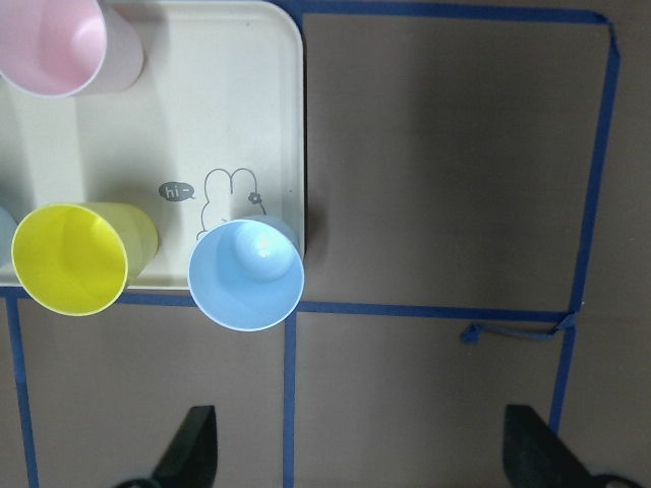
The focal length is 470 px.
remaining TCP advance to the pale blue cup located at 7,224	215 millimetres.
finger alignment to the pale blue cup located at 7,224	Left by 266 millimetres, then up by 51 millimetres.
